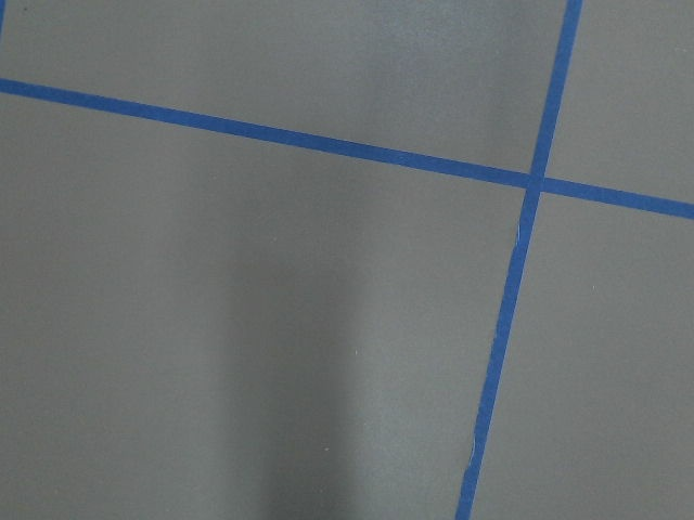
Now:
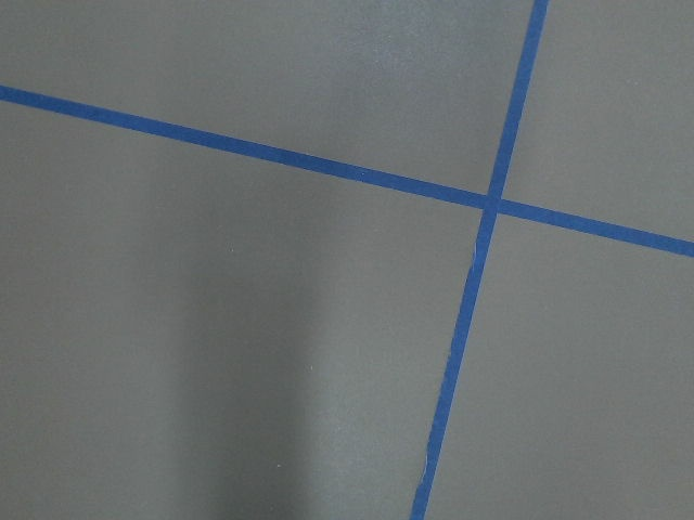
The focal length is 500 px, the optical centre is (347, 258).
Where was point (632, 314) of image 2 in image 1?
[686, 291]
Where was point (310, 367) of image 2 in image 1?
[355, 352]
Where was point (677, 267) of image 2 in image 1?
out of view
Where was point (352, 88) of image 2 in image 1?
[389, 71]
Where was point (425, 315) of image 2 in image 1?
[469, 298]
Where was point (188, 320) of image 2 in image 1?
[234, 308]
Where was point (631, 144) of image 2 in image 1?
[681, 115]
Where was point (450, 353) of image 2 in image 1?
[495, 335]
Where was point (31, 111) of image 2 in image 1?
[77, 110]
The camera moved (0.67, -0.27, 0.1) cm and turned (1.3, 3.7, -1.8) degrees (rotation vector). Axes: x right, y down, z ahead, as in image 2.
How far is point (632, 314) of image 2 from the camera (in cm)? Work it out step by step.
Same point in image 1: (686, 291)
Lens distortion: small
Corrected for the turn = (686, 291) rotated by (-1.3, -3.7, 1.8) degrees = (640, 311)
Shift in x = 640 − 632 = 8 px, too small to triangulate
Depth ≈ 36.5 cm
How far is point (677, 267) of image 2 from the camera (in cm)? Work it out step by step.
Same point in image 1: out of view, so can't triangulate
Depth ≈ 36.4 cm
